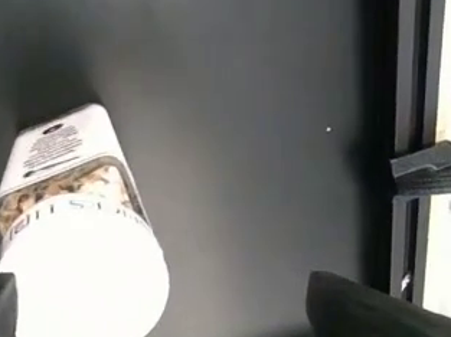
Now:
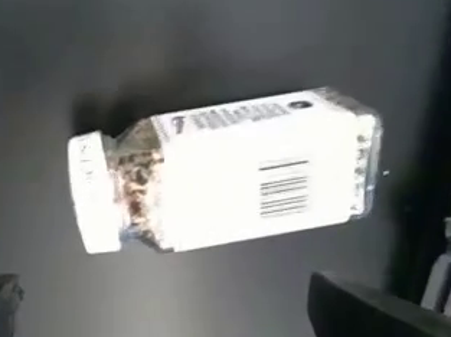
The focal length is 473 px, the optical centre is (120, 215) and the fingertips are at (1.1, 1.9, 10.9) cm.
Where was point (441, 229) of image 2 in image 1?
[390, 171]
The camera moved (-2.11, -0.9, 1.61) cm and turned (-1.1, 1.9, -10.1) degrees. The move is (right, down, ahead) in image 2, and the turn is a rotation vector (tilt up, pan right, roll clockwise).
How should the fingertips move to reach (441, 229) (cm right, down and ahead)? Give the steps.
Same point in image 1: (390, 171)
Lens distortion: small
Corrected for the turn = (390, 171) rotated by (1.1, -1.9, 10.1) degrees = (374, 209)
Parallax in x = 374 − 441 = -67 px
Pixels from centre = 374 − 120 = 254 px
Depth = (focal length × move right − pixels from centre × move ahead) / parallax = (473 × (-2.11) − 254 × 1.61) / (-67) = (-998.03 − 408.94) / (-67) = -1406.97 / (-67) = 21.0 cm
Right of the camera ≈ 14.5 cm
Down from the camera ≈ 0.6 cm
From the fingertips = (right, down, depth) − fingertips = (14.5, 0.6, 21.0) − (1.1, 1.9, 10.9) = (13.4, -1.3, 10.1) cm
Between the fingers? no
